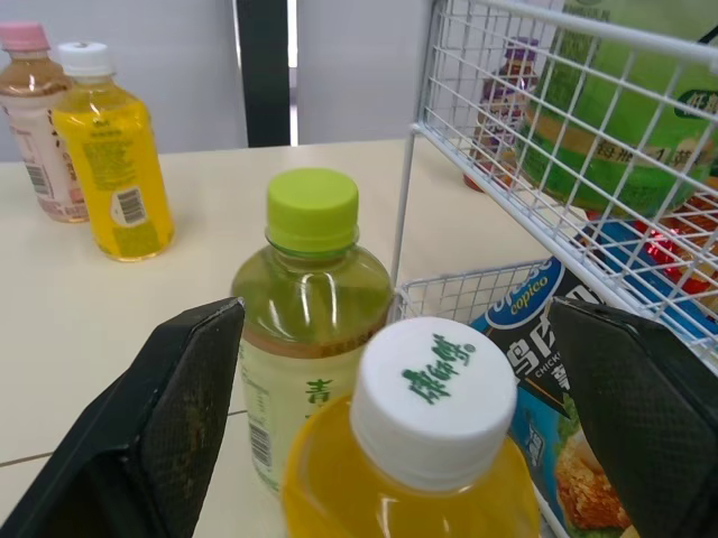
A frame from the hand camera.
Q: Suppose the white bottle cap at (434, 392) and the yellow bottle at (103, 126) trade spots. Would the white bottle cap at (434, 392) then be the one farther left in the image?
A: yes
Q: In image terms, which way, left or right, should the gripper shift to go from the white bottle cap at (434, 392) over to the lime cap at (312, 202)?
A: left
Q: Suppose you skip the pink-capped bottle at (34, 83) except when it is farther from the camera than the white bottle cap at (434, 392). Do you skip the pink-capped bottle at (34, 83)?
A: no
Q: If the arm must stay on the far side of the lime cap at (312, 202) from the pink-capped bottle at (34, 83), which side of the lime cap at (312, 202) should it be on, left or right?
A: right
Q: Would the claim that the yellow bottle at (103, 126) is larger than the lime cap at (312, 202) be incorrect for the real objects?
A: no
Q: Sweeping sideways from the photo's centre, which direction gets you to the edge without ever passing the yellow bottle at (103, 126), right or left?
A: right
